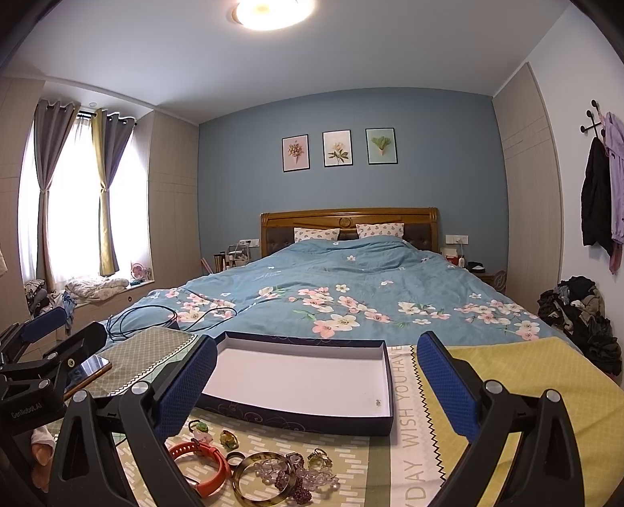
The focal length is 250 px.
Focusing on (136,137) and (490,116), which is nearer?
(490,116)

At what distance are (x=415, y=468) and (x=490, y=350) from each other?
11.09 inches

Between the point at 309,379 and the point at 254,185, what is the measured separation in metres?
2.61

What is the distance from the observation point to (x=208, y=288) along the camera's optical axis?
1.24 m

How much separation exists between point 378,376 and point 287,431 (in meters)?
0.16

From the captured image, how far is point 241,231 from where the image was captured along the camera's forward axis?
277.9cm

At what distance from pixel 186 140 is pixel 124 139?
0.84m

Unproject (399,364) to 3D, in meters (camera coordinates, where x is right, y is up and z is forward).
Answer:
(0.143, -0.178, 0.354)

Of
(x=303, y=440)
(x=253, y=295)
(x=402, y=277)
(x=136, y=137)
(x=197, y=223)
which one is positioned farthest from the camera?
(x=197, y=223)

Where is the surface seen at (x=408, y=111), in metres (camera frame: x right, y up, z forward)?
(0.995, 1.505, 2.146)

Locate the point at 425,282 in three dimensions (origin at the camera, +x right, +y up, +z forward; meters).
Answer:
(0.577, -0.143, 1.158)

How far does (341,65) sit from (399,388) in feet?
8.19

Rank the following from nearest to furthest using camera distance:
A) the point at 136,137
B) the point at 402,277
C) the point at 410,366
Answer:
the point at 410,366
the point at 402,277
the point at 136,137

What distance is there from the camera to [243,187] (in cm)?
271.8

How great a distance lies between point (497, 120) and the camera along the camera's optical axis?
1843 millimetres

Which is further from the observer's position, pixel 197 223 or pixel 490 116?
pixel 197 223

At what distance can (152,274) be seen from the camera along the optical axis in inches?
86.55

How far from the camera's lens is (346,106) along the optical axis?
7.585 feet

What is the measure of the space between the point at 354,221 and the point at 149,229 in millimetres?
2096

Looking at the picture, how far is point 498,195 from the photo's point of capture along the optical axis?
6.521 ft

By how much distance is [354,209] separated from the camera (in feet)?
7.80

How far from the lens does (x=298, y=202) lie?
100.99 inches

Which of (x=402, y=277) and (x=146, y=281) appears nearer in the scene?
(x=402, y=277)
